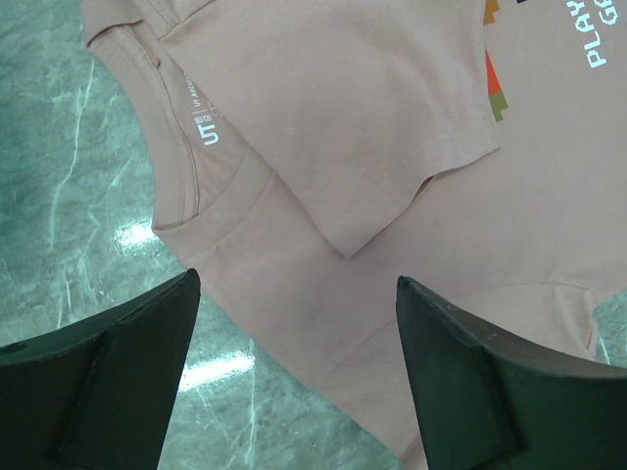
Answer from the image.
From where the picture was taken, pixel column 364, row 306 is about 0.271m away.
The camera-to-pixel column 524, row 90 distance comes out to 0.278m.
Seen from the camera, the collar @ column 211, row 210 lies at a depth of 0.261m.
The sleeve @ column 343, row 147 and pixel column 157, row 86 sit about 0.132m from each other.
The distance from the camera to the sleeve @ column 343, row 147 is 0.263m.
